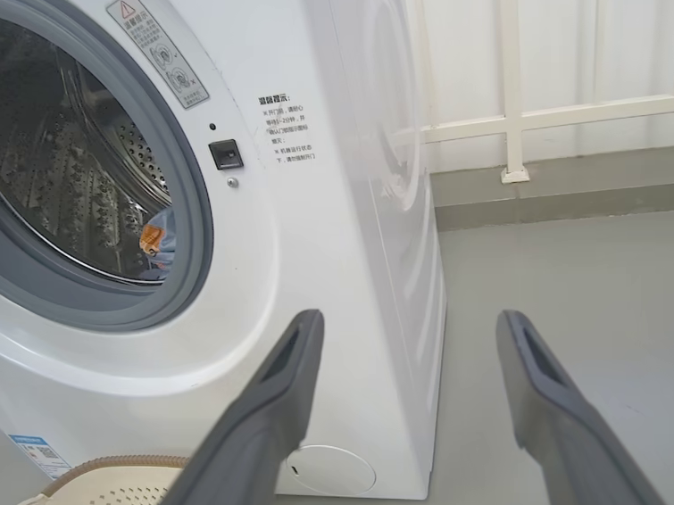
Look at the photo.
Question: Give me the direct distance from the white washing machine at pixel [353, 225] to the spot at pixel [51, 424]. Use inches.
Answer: Roughly 20.3 in in a straight line.

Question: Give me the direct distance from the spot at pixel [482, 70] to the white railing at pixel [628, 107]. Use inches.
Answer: Roughly 14.0 in in a straight line.

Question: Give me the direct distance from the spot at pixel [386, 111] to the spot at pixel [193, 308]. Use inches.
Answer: Roughly 10.7 in in a straight line.

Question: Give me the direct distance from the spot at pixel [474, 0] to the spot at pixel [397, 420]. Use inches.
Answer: Roughly 35.7 in in a straight line.

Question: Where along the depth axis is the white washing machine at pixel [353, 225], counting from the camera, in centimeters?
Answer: Roughly 33.1 cm.

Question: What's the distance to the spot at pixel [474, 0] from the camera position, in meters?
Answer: Looks like 0.923 m.

